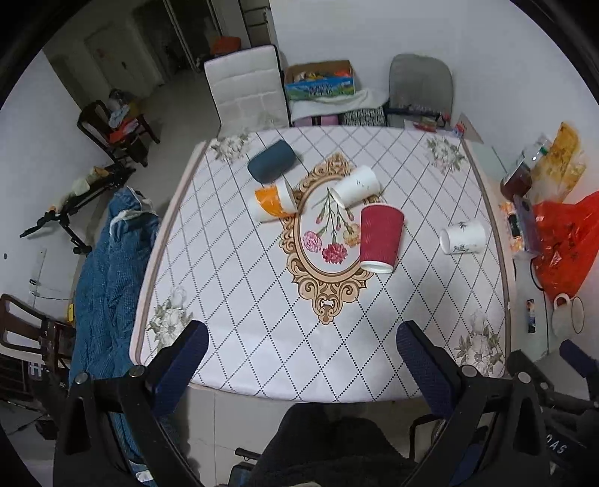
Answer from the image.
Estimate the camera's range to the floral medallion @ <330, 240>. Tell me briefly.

47.2 centimetres from the camera.

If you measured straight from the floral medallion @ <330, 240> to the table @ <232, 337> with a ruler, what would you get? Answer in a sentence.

I'd say 27.9 centimetres.

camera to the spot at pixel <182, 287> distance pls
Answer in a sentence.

It's about 47.2 centimetres away.

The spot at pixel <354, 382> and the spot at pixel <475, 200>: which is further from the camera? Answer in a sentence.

The farther one is the spot at pixel <475, 200>.

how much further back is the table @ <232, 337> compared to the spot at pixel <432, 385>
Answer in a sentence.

The table @ <232, 337> is farther by 34.2 centimetres.

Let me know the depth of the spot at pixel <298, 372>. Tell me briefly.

37.7 centimetres or so.

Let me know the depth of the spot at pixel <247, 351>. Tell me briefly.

Approximately 40.3 centimetres.

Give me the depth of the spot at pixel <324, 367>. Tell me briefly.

37.6 centimetres.

